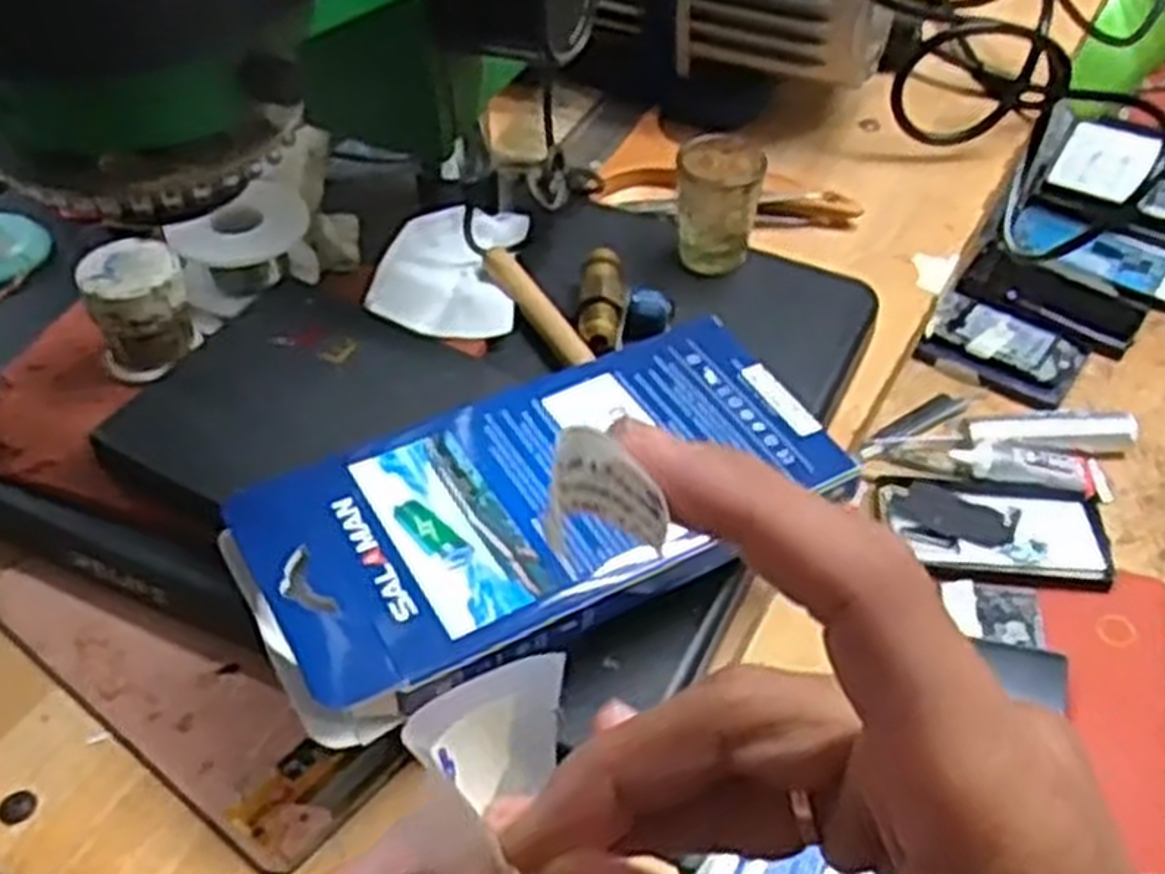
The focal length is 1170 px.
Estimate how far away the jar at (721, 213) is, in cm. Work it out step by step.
Edge pixels: (721, 133), (721, 275)
Physical span ≈ 6.1 cm
Span in the image = 275 − 133 = 142 px
Distance from the camera = focal length × physical span ÷ span in the image = 1170 × 6.1 ÷ 142 = 50.3 cm
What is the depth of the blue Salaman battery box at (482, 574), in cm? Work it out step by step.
Edge pixels: (263, 638), (784, 384)
Physical span ≈ 18.0 cm
Span in the image = √((784 − 263)² + (638 − 384)²) = 580 px
Distance from the camera = focal length × physical span ÷ span in the image = 1170 × 18.0 ÷ 580 = 36.3 cm
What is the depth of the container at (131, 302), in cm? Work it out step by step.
Edge pixels: (114, 240), (164, 375)
Physical span ≈ 5.3 cm
Span in the image = √((164 − 114)² + (375 − 240)²) = 144 px
Distance from the camera = focal length × physical span ÷ span in the image = 1170 × 5.3 ÷ 144 = 43.1 cm
